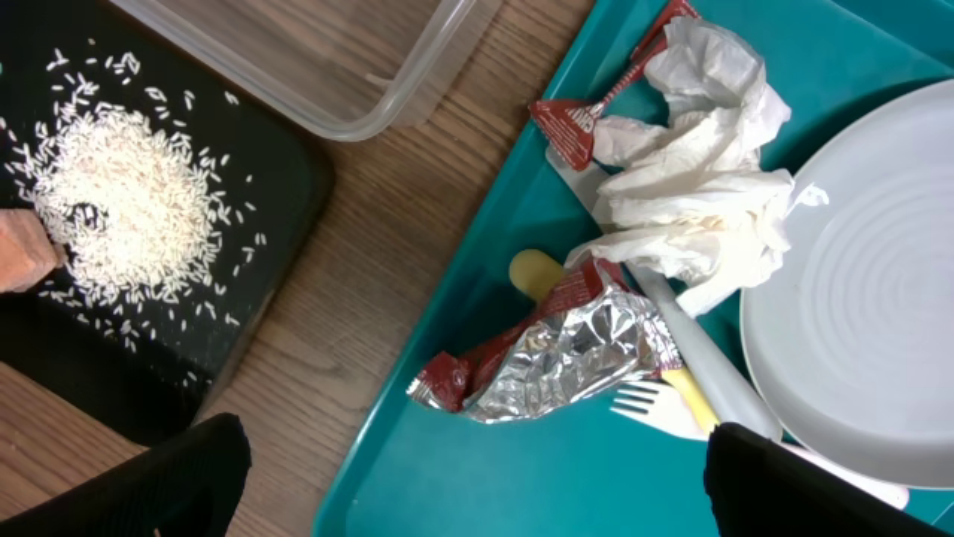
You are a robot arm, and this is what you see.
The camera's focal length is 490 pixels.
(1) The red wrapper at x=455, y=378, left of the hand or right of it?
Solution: left
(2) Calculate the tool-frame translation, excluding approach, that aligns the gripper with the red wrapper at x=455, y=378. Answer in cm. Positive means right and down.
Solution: [-1.0, 7.2]
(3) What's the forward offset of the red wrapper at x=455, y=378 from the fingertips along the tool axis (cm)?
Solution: 10.9
